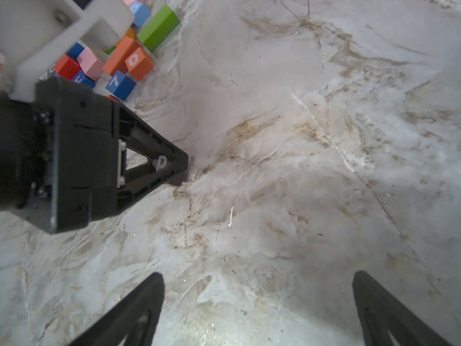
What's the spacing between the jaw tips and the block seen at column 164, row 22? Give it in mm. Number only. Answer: 325
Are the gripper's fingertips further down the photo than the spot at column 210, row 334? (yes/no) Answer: No
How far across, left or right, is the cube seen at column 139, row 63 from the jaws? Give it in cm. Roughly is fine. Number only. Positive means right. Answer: -16
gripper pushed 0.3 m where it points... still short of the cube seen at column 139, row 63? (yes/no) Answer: No
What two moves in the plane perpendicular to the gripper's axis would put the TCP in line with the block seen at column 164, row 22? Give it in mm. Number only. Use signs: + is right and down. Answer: (-133, -141)
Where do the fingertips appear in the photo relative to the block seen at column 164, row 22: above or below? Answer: Below
